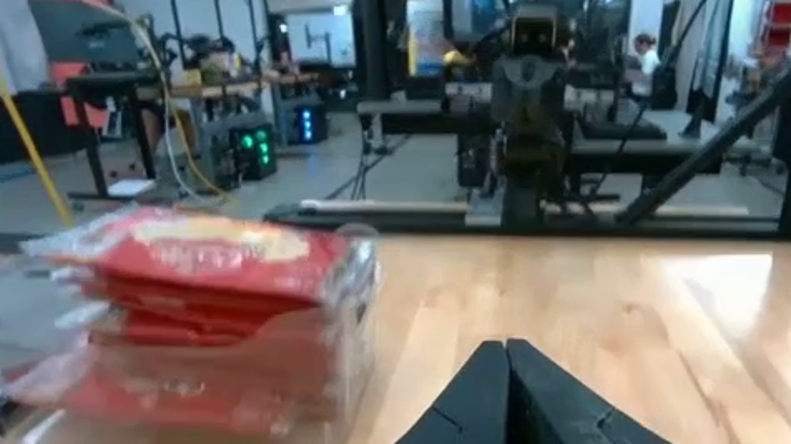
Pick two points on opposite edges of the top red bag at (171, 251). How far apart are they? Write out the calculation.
Physical size ≈ 16.7 cm
Edges: (61, 234), (335, 277)
Apparent size = sqrt((335 - 61)^2 + (277 - 234)^2) = 277 px
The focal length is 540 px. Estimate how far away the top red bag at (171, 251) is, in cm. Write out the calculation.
Depth = focal length * physical size / apparent size = 540 * 16.7 / 277 = 32.6 cm
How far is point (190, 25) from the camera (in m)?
4.40
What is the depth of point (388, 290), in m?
0.59
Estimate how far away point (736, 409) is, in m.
0.38
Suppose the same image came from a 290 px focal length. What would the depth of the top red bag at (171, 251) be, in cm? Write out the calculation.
Depth = focal length * physical size / apparent size = 290 * 16.7 / 277 = 17.5 cm
